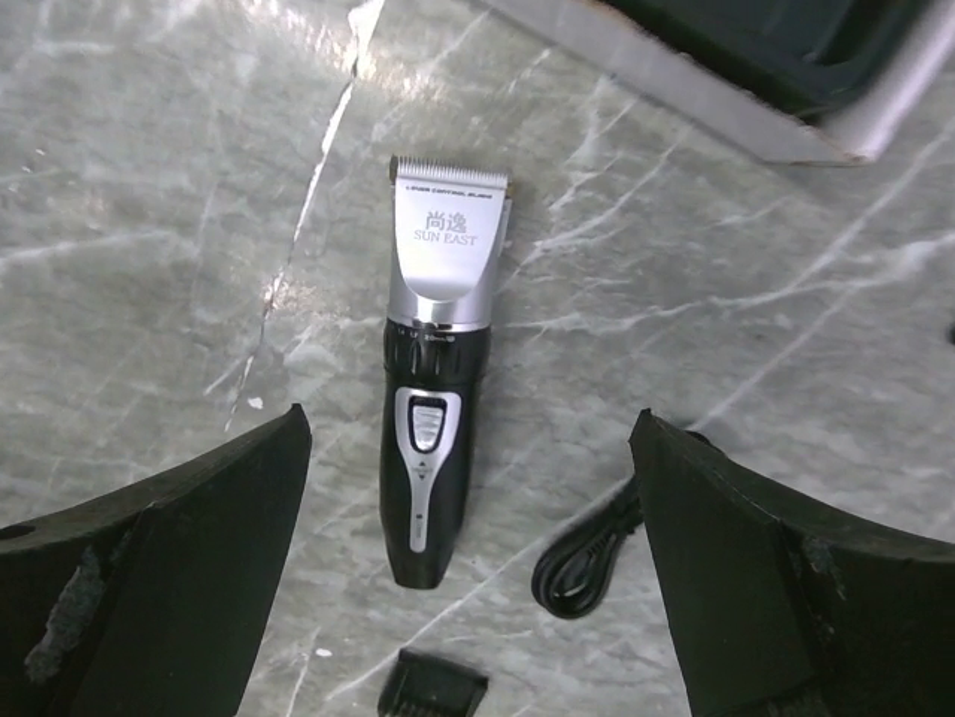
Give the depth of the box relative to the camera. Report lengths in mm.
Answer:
Around 182 mm.
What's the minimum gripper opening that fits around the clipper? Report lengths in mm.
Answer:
Around 35 mm.
